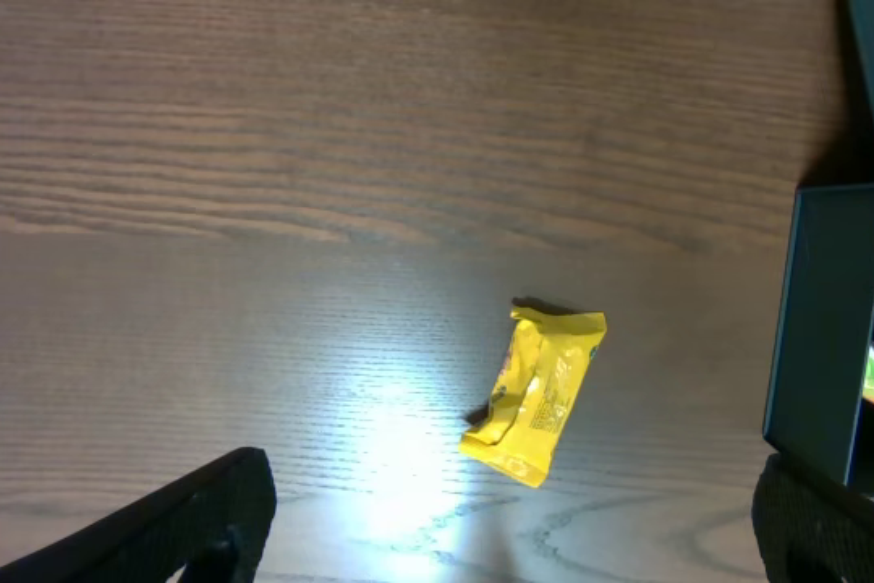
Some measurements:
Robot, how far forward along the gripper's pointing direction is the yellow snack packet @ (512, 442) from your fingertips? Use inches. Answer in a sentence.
The fingertips would come level with the yellow snack packet @ (512, 442) after a forward move of 7.5 inches.
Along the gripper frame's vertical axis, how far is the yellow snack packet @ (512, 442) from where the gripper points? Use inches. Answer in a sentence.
In the gripper's own frame, the vertical correction needed to align with the yellow snack packet @ (512, 442) is 6.5 inches down.
